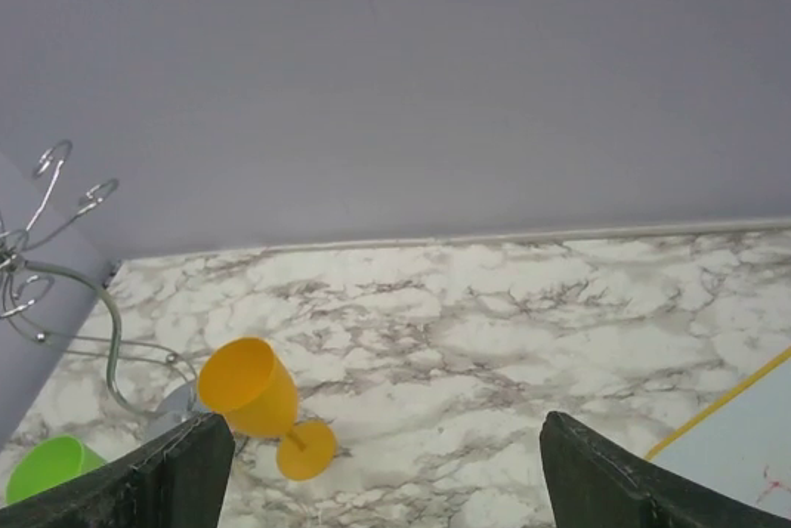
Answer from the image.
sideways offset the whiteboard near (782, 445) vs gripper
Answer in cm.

right: 27.3

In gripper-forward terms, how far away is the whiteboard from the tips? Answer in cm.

12.7

